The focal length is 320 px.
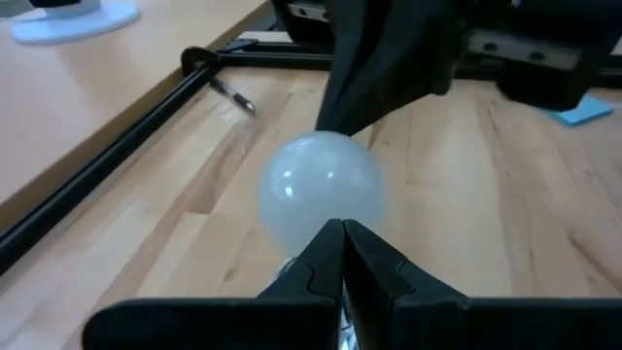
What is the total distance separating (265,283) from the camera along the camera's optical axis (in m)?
0.25

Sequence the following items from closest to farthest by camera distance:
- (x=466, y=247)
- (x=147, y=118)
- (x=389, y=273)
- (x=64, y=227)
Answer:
(x=389, y=273)
(x=466, y=247)
(x=64, y=227)
(x=147, y=118)

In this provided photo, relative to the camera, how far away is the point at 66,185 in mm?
328

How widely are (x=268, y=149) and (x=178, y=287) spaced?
0.19m

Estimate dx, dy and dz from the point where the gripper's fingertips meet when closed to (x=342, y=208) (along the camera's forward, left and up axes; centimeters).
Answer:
(1.0, -0.1, 0.7)

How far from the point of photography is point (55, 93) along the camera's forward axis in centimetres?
52.0

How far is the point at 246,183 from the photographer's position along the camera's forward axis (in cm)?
34.0

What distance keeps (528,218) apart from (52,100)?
0.67 metres

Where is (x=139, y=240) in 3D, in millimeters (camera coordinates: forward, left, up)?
(291, 162, -58)

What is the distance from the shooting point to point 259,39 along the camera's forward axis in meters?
0.66

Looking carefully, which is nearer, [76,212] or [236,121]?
[76,212]

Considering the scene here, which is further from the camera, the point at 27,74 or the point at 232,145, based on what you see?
the point at 27,74

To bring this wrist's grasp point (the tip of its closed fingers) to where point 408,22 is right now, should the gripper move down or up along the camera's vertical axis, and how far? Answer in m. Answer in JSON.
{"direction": "up", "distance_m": 0.092}

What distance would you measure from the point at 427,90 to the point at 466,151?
20.9 cm

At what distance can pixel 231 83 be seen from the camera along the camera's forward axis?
1.705ft

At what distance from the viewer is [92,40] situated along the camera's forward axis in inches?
28.03

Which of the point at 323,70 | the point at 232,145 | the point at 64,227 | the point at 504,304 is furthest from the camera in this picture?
the point at 323,70

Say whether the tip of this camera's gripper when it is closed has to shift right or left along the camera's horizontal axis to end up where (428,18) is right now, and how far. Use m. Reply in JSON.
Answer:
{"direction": "right", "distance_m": 0.042}

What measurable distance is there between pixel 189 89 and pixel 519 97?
453 millimetres

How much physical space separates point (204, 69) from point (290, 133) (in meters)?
0.23

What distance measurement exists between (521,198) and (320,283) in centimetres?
31.2

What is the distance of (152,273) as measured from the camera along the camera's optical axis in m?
0.27

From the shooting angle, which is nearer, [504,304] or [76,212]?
[504,304]

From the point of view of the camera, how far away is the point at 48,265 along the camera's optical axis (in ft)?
0.91

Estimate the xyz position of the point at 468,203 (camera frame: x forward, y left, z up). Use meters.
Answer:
(0.301, -0.149, -0.025)

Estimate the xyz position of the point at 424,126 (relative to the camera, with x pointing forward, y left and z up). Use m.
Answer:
(0.398, -0.140, 0.065)

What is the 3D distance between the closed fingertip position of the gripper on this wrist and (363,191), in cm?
2.1
